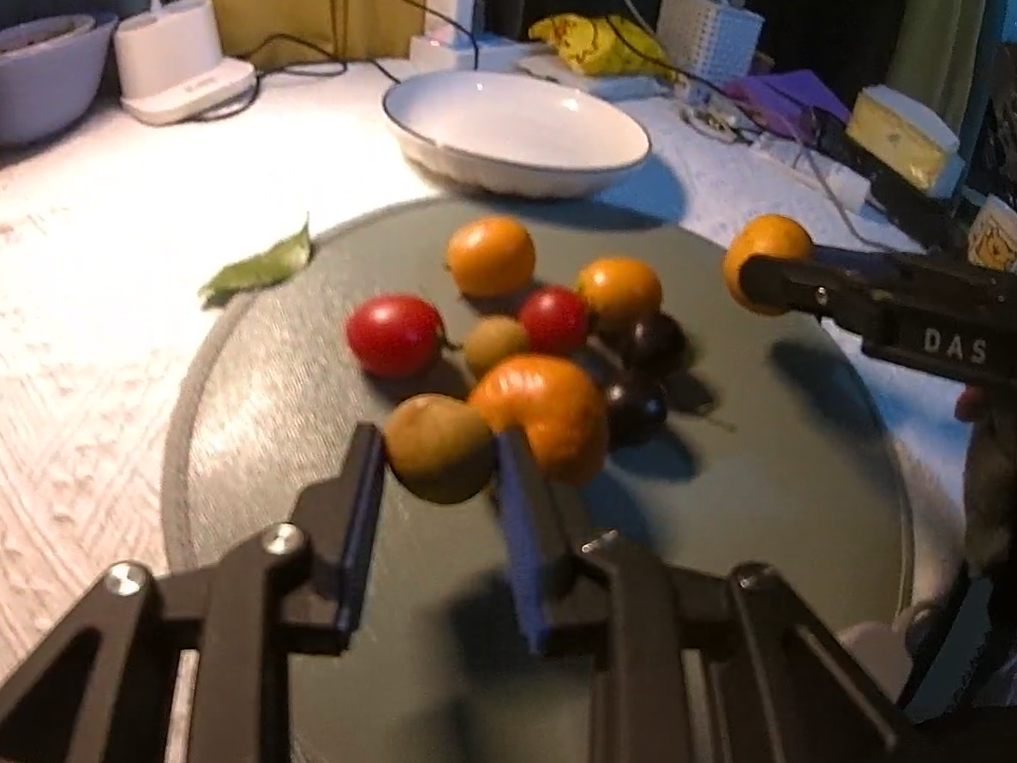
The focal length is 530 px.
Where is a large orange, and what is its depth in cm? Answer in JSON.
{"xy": [541, 394], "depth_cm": 13.9}
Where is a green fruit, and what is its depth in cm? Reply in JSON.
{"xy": [441, 448], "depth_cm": 10.9}
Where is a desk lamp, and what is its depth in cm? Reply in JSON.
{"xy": [175, 69], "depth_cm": 34.8}
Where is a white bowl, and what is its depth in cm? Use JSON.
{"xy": [489, 131], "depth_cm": 34.6}
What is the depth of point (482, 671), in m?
0.116
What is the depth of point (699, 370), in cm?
20.3
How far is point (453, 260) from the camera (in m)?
0.209
